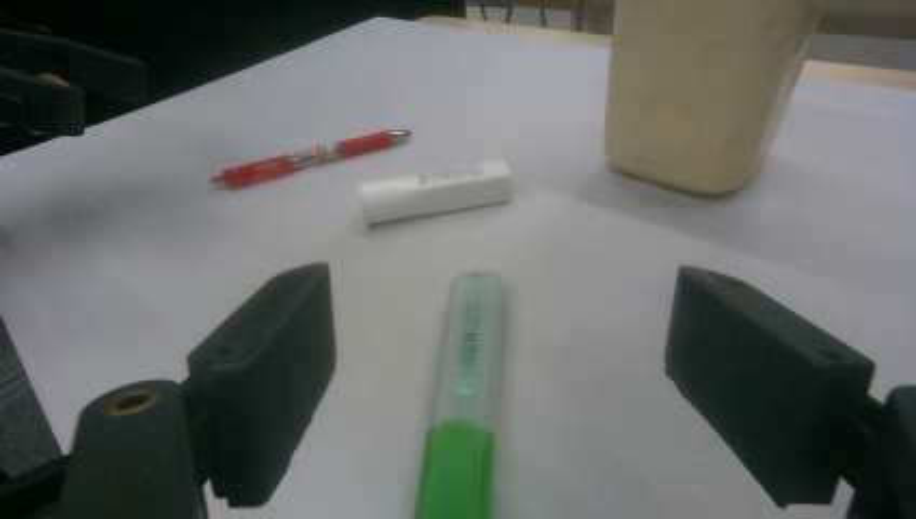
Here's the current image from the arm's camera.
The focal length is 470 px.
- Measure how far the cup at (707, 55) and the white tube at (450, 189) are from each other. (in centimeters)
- Around 14.3 centimeters.
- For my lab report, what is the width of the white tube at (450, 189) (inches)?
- 0.8 inches
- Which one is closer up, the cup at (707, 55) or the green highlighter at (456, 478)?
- The green highlighter, it seems.
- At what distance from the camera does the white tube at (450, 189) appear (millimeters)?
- I'd say 270 millimeters.
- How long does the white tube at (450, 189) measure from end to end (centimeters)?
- Maybe 8.6 centimeters.
